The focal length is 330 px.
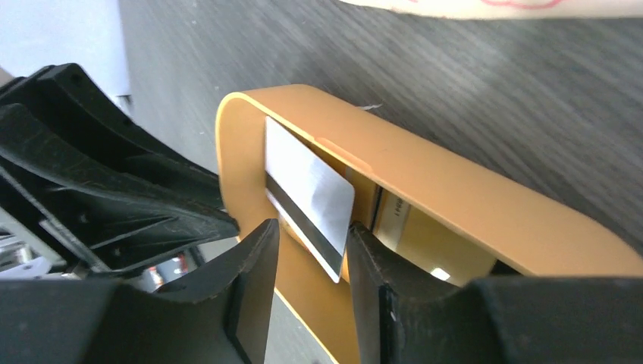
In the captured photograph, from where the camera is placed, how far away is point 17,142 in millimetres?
136

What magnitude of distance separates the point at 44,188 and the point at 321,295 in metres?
0.14

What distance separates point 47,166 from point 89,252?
0.185 ft

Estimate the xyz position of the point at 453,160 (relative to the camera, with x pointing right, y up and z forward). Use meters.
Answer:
(0.044, 0.008, 0.106)

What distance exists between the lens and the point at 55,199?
15.8cm

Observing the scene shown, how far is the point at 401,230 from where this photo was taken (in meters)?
0.13

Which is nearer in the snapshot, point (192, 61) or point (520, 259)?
point (520, 259)

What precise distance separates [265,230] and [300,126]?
41 mm

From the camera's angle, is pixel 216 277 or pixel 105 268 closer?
pixel 216 277

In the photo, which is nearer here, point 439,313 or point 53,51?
point 439,313

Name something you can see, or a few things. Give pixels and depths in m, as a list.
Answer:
- card [303,182]: 0.161 m
- orange tray [470,205]: 0.085 m

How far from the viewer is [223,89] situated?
0.842ft

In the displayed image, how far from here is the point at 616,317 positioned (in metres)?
0.03

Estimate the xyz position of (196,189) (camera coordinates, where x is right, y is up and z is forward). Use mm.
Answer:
(-73, -2, 197)

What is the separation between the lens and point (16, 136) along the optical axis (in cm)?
13.7

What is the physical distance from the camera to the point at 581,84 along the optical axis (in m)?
0.09

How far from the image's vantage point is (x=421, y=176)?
95mm

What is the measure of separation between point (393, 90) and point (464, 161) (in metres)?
0.04
